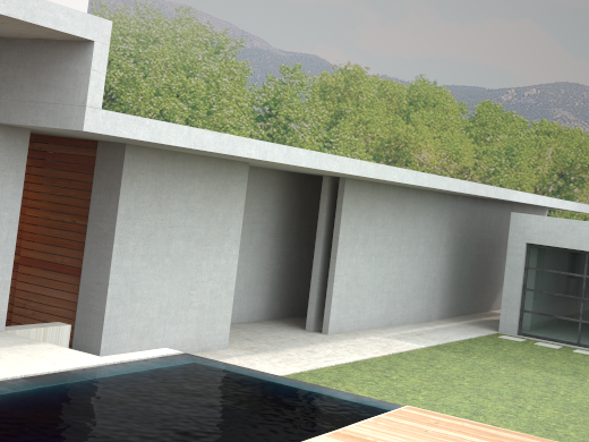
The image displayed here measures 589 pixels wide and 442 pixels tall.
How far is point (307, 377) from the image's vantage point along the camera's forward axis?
14.6 metres

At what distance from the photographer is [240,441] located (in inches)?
321

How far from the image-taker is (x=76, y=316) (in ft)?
43.6

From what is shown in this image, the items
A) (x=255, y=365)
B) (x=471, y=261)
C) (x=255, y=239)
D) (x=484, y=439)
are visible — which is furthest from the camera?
(x=471, y=261)

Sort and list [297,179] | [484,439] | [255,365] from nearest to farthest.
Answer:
[484,439]
[255,365]
[297,179]

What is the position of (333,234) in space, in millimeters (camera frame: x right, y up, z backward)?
(726, -235, -19360)

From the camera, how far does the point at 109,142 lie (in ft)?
43.1

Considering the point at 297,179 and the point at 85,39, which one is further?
the point at 297,179

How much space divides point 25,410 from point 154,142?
383cm

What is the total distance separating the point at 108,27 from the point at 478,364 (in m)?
10.8

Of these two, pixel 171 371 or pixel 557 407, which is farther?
pixel 557 407

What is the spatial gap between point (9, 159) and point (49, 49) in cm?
161

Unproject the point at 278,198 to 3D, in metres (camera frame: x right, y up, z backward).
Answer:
(-0.33, 0.44, -20.10)

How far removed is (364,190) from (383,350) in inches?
133

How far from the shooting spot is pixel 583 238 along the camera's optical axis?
2320 cm

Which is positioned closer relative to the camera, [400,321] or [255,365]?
[255,365]

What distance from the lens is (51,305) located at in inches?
565

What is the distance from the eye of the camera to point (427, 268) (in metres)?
23.8

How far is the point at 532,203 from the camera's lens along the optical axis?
84.0ft

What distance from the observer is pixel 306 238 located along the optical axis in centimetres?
2143

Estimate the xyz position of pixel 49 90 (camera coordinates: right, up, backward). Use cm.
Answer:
(-253, 134, -1010)

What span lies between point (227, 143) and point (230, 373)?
2983 mm

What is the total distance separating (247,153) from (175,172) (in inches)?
65.3
